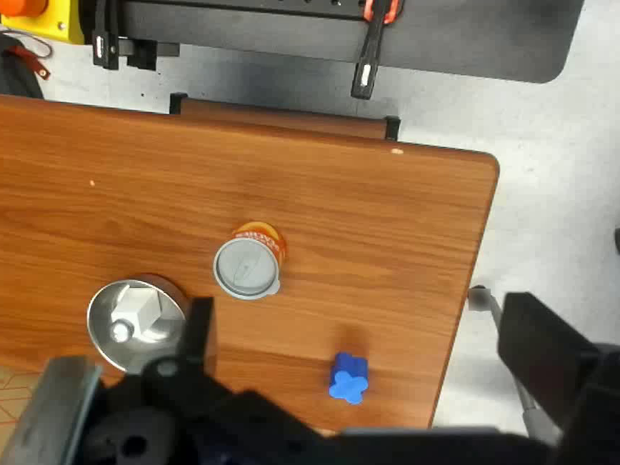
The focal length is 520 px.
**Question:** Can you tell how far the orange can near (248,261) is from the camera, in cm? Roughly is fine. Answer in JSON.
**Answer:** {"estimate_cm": 52}

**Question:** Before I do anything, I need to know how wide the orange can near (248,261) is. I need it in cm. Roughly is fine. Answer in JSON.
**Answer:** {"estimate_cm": 7}

